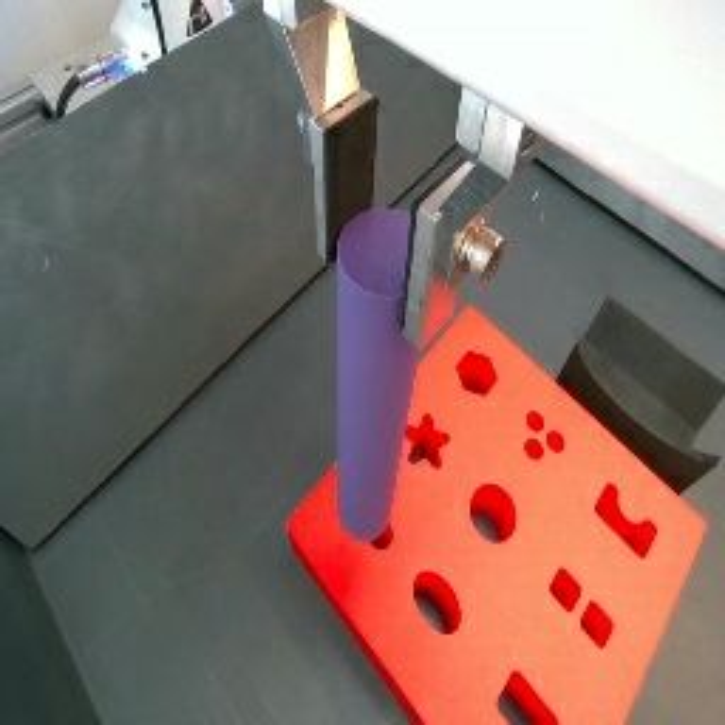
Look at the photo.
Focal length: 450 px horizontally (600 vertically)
Prompt: Determine the distance from the red block near (564, 638) to the peg near (372, 383).
Response: About 22.9 cm

Prompt: Determine the distance from point (488, 700) to point (392, 193).
Response: About 41.0 cm

Prompt: Determine the distance from point (587, 463) to point (499, 315).
Response: About 16.2 cm

Prompt: Determine the distance from point (692, 556) to point (253, 613).
Response: About 33.7 cm

Prompt: is the red block near (564, 638) closer than 63 cm to the camera
Response: Yes

Prompt: depth from camera for the peg near (372, 383)
Response: About 18.0 cm

